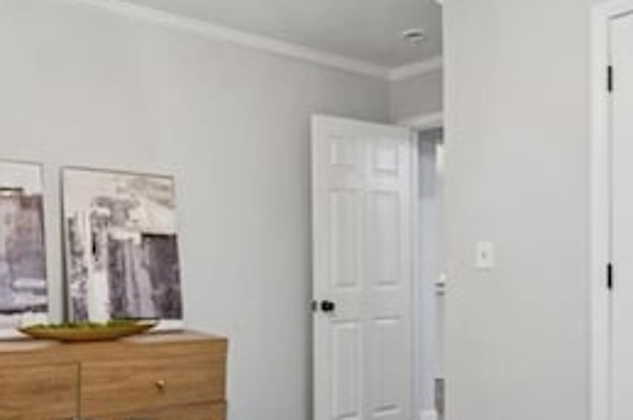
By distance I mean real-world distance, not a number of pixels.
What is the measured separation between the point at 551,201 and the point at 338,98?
181 cm

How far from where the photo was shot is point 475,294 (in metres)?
3.28

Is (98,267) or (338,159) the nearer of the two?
(98,267)

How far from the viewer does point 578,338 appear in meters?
2.90

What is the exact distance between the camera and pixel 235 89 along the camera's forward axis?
156 inches

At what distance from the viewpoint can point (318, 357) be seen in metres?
4.02

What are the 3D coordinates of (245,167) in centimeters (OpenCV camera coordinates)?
(-41, -22, 397)

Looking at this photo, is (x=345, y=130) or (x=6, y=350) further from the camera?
(x=345, y=130)

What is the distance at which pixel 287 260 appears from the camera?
4109 millimetres

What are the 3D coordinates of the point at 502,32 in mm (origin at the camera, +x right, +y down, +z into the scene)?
(764, -732, 3271)

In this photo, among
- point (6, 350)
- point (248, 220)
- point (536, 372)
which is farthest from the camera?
point (248, 220)

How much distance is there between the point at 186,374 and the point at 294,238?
1331 mm

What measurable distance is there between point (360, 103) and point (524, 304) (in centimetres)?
199

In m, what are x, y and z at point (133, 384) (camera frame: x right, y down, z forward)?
(-0.77, 0.73, 2.84)

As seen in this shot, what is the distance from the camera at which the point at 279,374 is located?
3.98m

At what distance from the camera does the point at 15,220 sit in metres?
3.01

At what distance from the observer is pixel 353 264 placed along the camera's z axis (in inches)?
168

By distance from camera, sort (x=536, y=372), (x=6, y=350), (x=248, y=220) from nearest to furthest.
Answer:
(x=6, y=350) < (x=536, y=372) < (x=248, y=220)

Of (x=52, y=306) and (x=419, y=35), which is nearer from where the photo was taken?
(x=52, y=306)

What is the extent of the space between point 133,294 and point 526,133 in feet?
6.20

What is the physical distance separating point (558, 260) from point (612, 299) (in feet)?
0.84

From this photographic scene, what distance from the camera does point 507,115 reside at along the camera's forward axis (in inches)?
127

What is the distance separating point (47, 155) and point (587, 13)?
2.32 m
